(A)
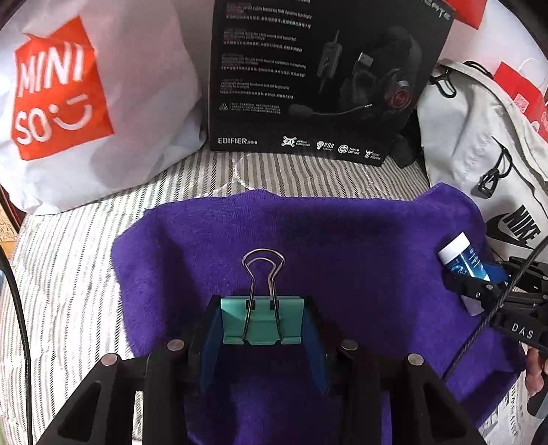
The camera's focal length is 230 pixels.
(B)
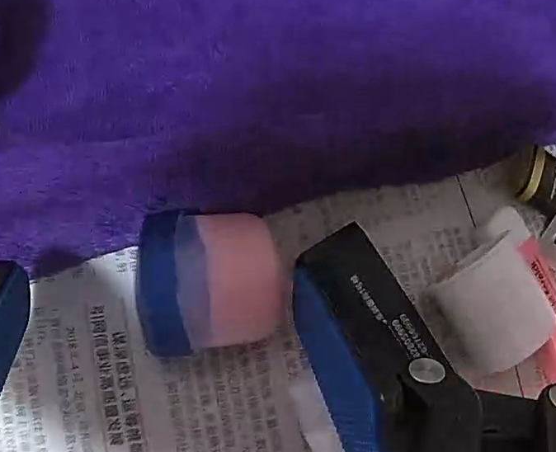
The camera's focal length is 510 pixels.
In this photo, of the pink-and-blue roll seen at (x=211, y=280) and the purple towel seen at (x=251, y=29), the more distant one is the purple towel.
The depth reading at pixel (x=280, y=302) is 0.127 m.
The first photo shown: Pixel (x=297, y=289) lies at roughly 0.147 m from the camera.
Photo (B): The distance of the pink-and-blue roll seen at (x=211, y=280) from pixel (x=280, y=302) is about 0.020 m.
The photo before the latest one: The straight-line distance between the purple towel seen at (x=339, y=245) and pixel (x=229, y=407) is 0.137 m.
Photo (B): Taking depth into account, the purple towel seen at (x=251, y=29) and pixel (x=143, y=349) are 0.109 m apart.
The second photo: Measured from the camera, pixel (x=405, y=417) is 0.079 m away.
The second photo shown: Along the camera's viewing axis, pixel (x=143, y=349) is 0.128 m out.
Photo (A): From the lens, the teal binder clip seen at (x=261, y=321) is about 0.104 m away.
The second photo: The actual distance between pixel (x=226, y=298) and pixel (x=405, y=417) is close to 0.054 m.
